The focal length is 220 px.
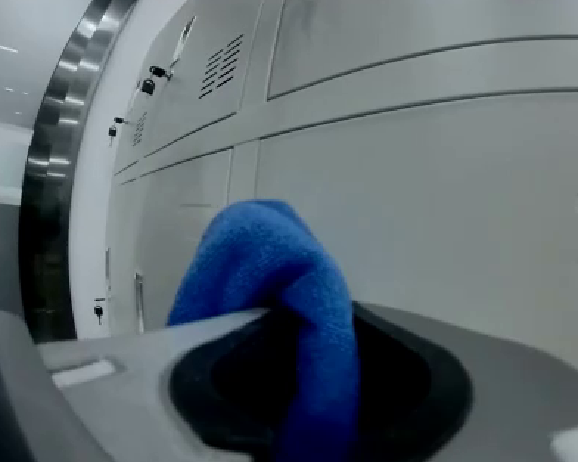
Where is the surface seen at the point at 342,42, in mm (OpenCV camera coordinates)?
(32, -122, 109)

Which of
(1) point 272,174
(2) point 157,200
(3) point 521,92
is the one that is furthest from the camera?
(2) point 157,200

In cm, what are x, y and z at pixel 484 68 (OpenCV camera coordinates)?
(9.0, -7.3, 6.2)

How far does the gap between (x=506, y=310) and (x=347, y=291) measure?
0.069 meters

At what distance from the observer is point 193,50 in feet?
0.846

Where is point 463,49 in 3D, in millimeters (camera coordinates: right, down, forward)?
(85, -88, 66)

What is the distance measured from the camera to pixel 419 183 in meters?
0.088

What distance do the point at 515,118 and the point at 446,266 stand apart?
7.3 cm

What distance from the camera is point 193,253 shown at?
20.8cm

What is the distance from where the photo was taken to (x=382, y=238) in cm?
10.0

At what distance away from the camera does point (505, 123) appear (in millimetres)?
61

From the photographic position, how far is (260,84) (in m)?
0.157

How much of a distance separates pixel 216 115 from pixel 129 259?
31.2cm

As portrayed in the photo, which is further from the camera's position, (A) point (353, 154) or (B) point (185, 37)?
(B) point (185, 37)

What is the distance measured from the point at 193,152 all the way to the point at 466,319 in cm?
25.3

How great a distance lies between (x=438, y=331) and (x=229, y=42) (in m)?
0.304

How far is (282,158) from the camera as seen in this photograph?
139mm

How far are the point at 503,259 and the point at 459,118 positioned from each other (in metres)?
0.065

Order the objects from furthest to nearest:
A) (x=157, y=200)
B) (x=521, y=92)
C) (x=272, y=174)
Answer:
(x=157, y=200) → (x=272, y=174) → (x=521, y=92)

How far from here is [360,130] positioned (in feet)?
0.345

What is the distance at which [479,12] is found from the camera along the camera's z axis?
55 millimetres

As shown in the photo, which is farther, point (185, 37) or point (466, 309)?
point (185, 37)

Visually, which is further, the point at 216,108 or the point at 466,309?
the point at 216,108
